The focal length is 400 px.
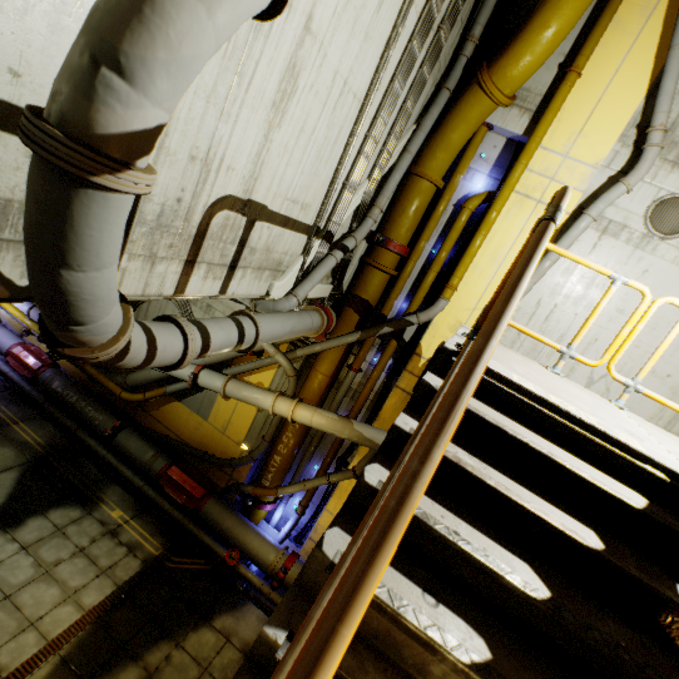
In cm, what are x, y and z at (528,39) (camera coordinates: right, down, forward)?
(329, -525, 715)

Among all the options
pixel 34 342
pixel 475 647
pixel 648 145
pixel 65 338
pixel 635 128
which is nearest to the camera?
pixel 475 647

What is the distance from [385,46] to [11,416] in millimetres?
13098

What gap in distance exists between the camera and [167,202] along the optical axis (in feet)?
12.9

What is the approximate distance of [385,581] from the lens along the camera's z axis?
1.99 meters

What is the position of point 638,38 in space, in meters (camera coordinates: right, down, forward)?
(5.50, -5.55, 7.59)

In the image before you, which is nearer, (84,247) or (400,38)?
(84,247)

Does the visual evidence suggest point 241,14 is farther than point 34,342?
No

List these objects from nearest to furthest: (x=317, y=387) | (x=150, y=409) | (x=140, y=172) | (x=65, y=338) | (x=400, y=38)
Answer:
1. (x=140, y=172)
2. (x=65, y=338)
3. (x=400, y=38)
4. (x=317, y=387)
5. (x=150, y=409)

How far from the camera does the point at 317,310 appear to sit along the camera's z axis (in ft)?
26.9

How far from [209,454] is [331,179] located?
28.9 ft

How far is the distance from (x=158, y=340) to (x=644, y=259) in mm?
8768

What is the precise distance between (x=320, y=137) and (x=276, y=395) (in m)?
5.94

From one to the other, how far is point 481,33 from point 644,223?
4.87 meters

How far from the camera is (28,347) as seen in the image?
1302cm

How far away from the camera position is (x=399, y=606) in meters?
1.89

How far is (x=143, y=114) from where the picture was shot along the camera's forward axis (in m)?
2.00

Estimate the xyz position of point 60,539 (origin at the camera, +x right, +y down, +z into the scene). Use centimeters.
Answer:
(-629, 450, 883)

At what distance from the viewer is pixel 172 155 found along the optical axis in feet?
12.2

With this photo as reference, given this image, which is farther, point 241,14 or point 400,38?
point 400,38

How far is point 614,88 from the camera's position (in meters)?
7.78

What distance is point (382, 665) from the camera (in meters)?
1.85

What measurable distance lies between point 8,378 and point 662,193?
57.8 ft
